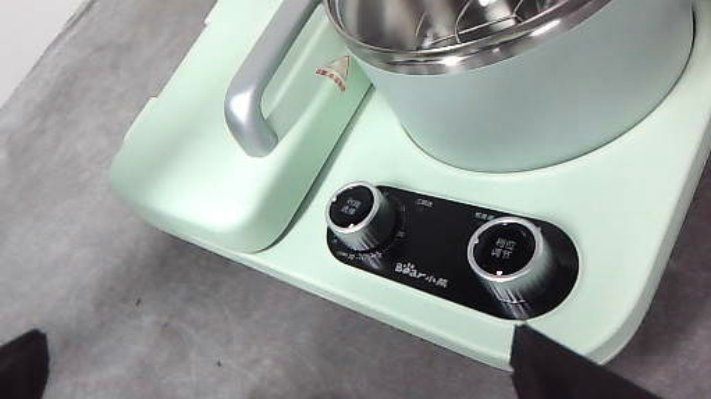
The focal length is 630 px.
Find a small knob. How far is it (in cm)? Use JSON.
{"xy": [361, 217], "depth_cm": 32.3}
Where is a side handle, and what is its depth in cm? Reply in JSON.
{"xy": [244, 113], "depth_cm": 35.5}
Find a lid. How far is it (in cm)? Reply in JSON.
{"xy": [423, 2], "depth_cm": 33.6}
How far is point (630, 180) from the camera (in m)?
0.278
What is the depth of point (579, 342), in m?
0.255
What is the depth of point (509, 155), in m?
0.300
